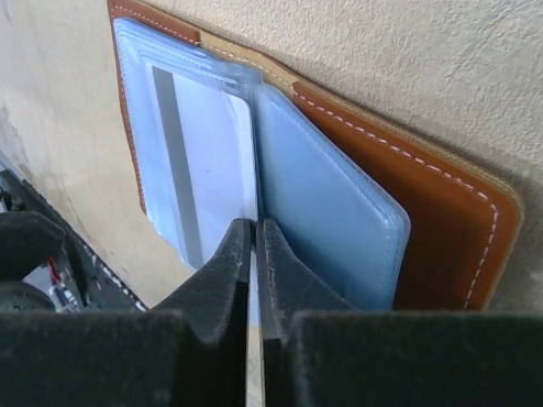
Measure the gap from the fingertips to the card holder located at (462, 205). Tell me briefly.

approx 7.1 cm

